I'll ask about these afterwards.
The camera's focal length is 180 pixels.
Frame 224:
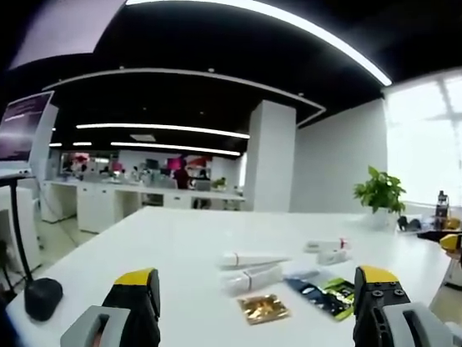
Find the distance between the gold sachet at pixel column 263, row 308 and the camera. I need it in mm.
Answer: 198 millimetres
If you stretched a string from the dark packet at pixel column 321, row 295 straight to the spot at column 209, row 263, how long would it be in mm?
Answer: 243 millimetres
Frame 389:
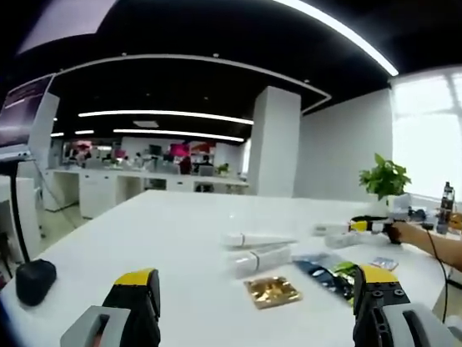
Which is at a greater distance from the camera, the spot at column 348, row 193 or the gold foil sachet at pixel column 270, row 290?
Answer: the spot at column 348, row 193
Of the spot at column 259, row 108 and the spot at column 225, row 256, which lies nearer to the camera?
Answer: the spot at column 225, row 256
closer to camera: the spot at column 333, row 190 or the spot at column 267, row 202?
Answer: the spot at column 267, row 202
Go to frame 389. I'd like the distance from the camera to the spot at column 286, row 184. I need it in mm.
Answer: 3139 millimetres
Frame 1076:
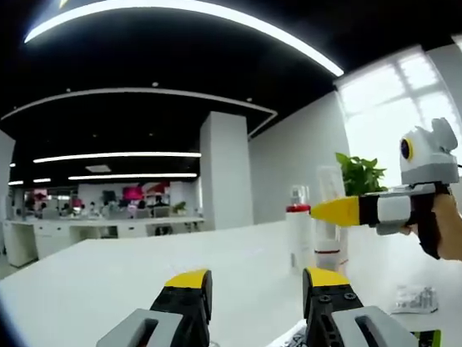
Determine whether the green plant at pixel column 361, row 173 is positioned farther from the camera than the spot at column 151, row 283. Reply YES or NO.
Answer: YES
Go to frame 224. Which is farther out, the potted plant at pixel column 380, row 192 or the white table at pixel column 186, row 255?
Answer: the potted plant
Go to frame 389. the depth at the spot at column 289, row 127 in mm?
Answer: 3071 millimetres
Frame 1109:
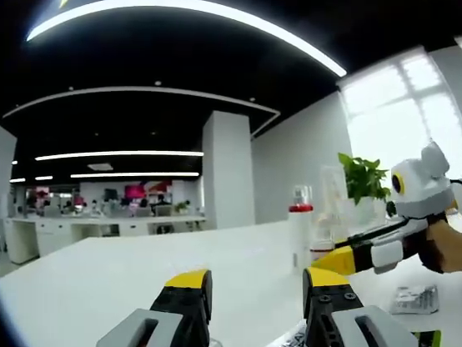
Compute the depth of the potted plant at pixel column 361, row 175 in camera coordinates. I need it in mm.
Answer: 693 millimetres
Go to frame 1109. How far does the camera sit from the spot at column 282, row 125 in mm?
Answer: 3198 millimetres
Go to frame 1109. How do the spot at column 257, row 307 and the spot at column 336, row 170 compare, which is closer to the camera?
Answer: the spot at column 257, row 307
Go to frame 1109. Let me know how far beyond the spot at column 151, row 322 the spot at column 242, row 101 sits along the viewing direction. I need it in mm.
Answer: 2738 millimetres
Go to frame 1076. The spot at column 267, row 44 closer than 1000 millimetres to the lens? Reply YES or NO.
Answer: NO
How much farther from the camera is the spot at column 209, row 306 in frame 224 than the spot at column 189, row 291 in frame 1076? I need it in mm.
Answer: 126 millimetres
